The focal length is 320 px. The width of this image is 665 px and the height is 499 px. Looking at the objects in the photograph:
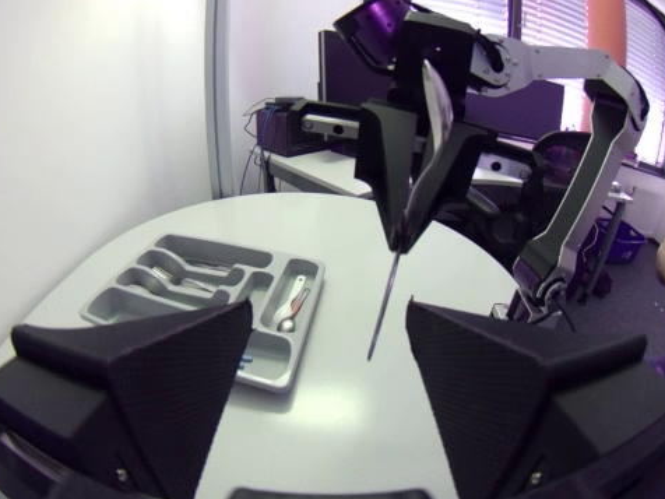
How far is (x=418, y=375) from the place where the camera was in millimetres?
407

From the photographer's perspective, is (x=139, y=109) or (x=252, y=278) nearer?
(x=252, y=278)

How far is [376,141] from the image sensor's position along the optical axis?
0.517 ft

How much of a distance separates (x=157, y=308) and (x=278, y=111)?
3.549 feet

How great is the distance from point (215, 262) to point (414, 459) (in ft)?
1.668

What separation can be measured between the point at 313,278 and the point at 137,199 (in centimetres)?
63.0

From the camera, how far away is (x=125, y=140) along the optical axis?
714 mm

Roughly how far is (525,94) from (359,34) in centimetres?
192.2

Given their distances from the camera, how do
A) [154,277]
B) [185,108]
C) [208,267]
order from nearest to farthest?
[154,277]
[208,267]
[185,108]

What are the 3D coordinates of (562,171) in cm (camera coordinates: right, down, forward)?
(137.7, -43.9, 148.7)

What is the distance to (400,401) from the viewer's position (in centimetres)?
37.1

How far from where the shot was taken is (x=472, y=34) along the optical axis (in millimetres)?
146

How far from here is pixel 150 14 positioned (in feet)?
2.111

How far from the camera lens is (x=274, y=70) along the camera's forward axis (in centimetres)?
181.3

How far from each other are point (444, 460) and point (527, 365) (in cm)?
34.9

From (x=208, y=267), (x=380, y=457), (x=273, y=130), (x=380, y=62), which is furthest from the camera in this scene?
(x=273, y=130)

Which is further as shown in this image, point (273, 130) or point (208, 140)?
point (273, 130)

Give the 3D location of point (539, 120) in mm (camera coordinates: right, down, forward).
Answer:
(1345, -800, 1598)

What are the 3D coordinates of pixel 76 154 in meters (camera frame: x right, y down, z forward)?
(-0.601, -0.209, 0.537)

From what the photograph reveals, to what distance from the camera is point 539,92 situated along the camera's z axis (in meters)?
1.505

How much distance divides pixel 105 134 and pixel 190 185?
0.499 meters

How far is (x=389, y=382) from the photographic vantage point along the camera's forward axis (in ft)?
1.312

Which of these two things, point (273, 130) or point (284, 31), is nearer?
point (273, 130)
